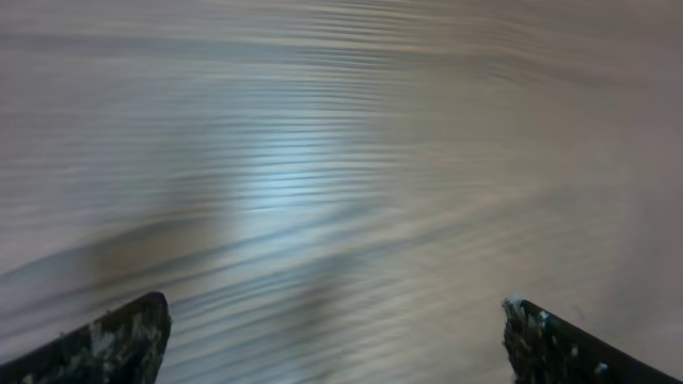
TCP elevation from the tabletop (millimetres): 97
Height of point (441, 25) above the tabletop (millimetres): 0
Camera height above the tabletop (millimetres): 188
